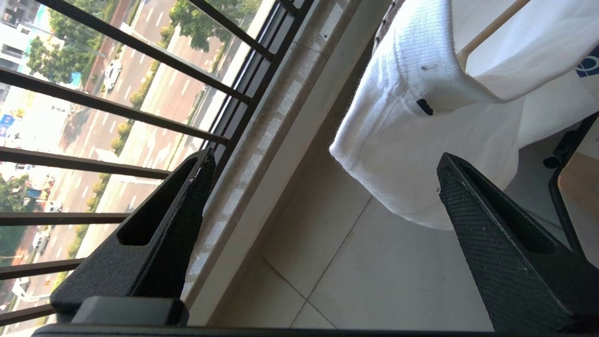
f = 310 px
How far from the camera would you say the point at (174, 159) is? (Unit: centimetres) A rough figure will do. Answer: The camera is separated from the point at (174, 159) by 83 centimetres.
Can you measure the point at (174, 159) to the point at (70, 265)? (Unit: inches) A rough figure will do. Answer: The real-world distance between the point at (174, 159) and the point at (70, 265) is approximately 15 inches.
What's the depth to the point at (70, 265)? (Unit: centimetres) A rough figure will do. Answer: The distance from the camera to the point at (70, 265) is 79 centimetres.
